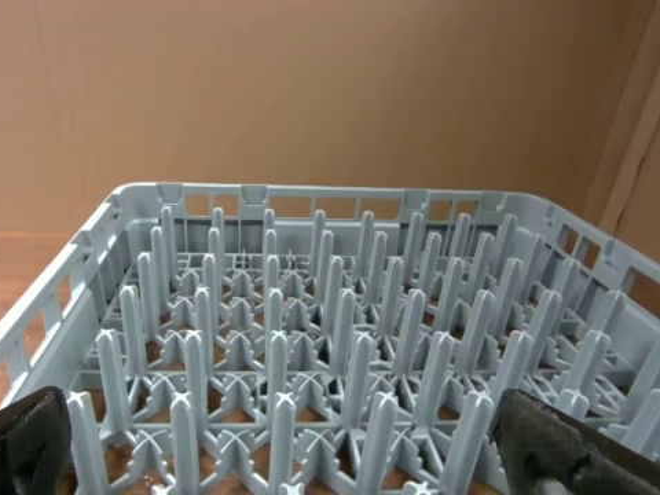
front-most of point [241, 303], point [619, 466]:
point [619, 466]
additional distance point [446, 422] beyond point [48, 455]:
24 cm
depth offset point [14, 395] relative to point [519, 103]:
-36 cm
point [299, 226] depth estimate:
52 cm
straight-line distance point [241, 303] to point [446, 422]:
20 cm
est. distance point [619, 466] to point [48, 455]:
10 cm
